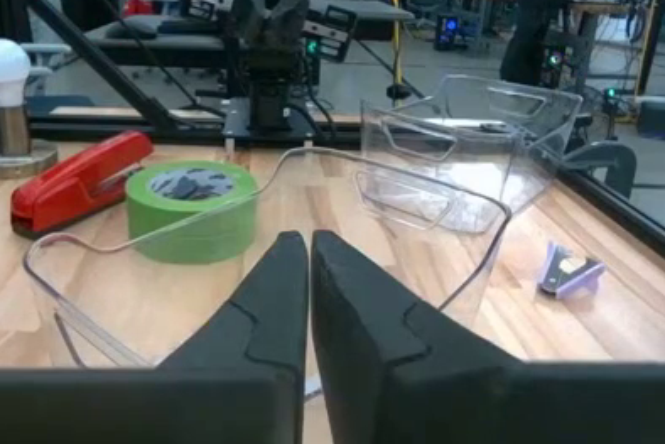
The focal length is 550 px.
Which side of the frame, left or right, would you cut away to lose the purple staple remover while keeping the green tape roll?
Right.
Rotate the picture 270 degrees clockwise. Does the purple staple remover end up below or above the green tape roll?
Above.
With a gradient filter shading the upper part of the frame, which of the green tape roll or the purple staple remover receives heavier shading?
The green tape roll.
